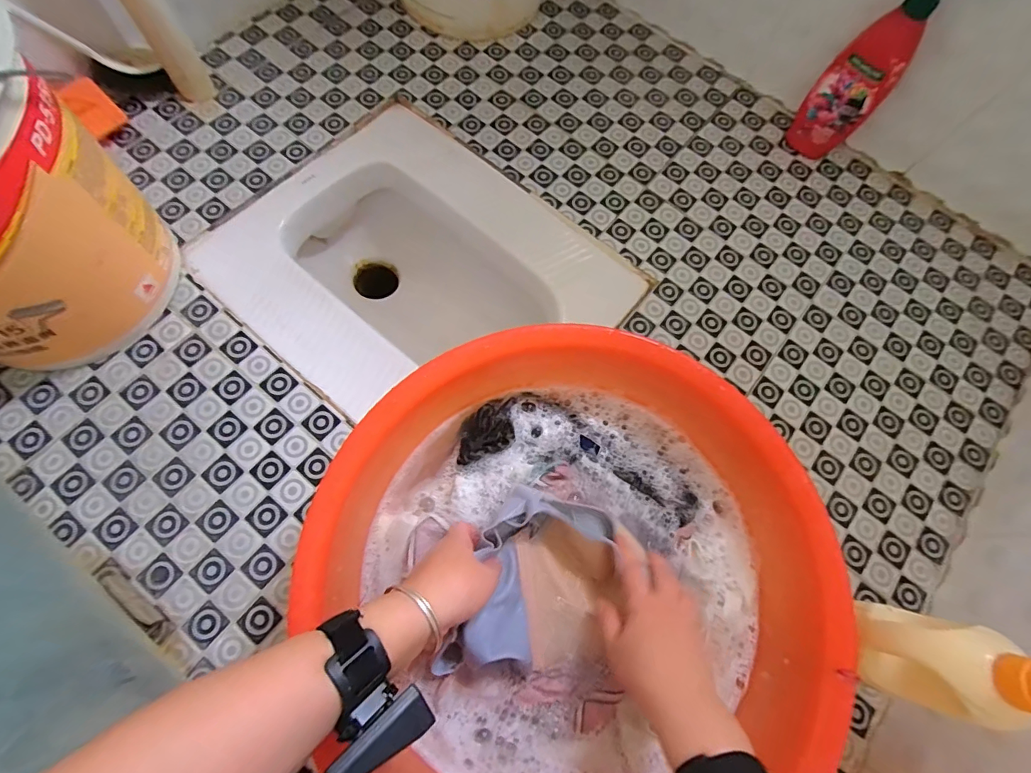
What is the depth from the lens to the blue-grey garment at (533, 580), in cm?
43.3
